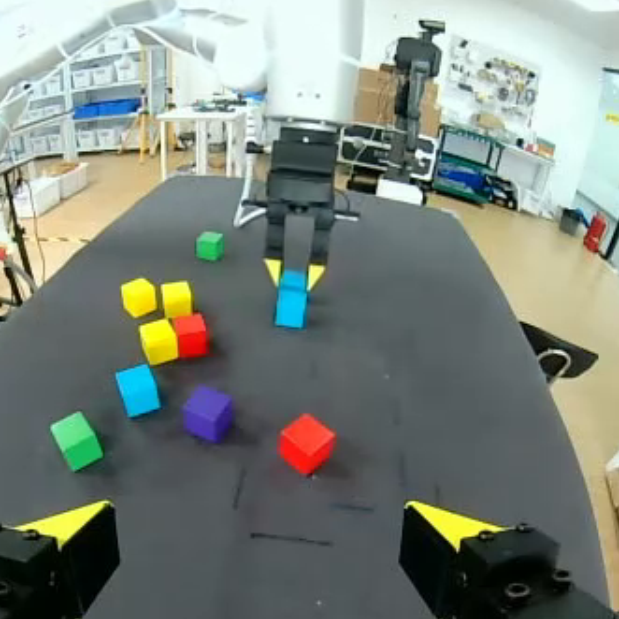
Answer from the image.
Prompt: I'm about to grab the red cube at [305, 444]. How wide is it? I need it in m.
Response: 0.038

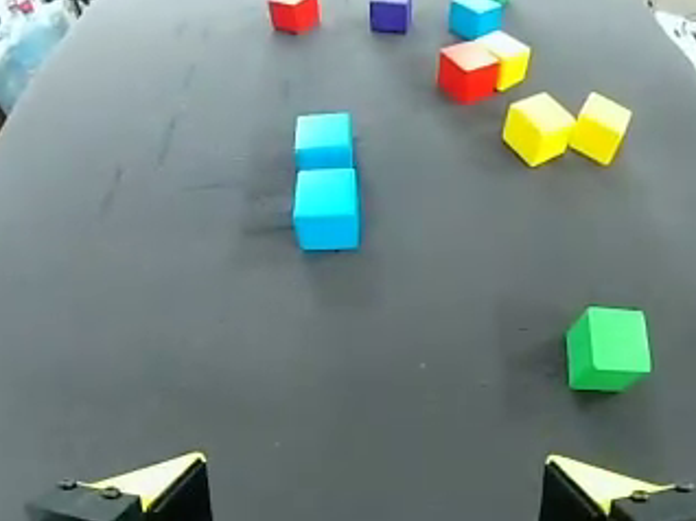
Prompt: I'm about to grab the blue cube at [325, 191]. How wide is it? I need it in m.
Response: 0.031

